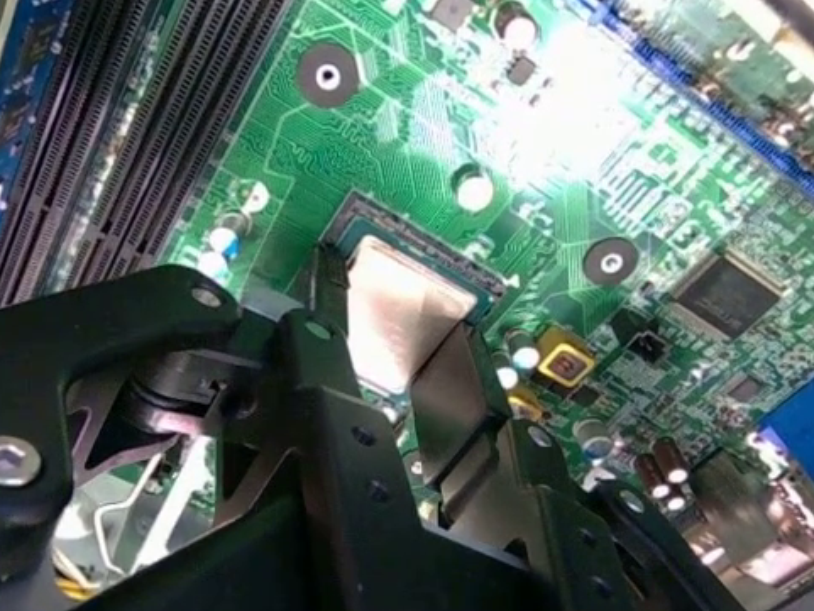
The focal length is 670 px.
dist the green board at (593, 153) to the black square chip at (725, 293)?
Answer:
49 mm or so.
